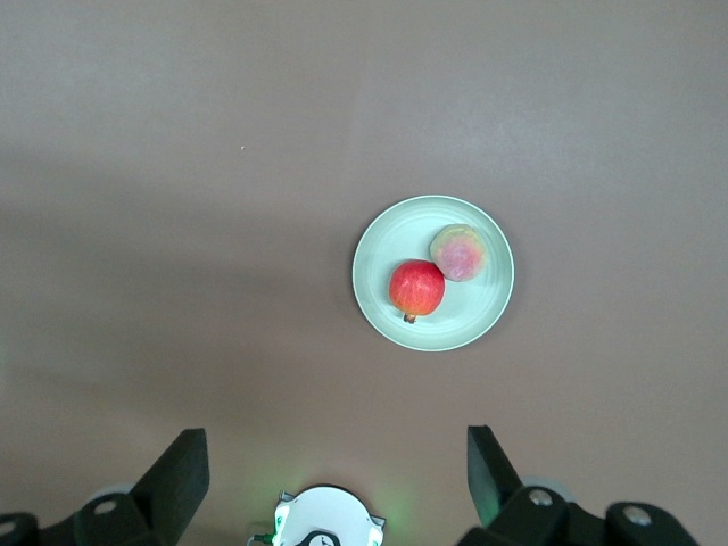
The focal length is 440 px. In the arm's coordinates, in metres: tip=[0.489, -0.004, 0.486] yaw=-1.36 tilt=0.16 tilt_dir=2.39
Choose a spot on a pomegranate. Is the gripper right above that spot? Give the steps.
Pomegranate: pixel (418, 281)
Going straight down, the gripper lands at: (399, 246)
Gap right in the picture ~ 0.027 m
Gap up in the picture ~ -0.036 m
Picture right, in the arm's axes = (cos(yaw), sin(yaw)) = (cos(-1.36), sin(-1.36)) = (0.209, -0.978)
Picture up, in the arm's axes = (-sin(yaw), cos(yaw)) = (0.978, 0.209)
Move = gap right * picture right + gap up * picture up = 0.027 * (0.209, -0.978) + (-0.036) * (0.978, 0.209) = (-0.030, -0.034) m
Goal = tip + move = (0.489, -0.004) + (-0.030, -0.034) = (0.459, -0.038) m
Length of the move = sqrt((-0.030)**2 + (-0.034)**2) = 0.045 m
Lined up (within 0.02 m)? 0.045 >= 0.02, so no
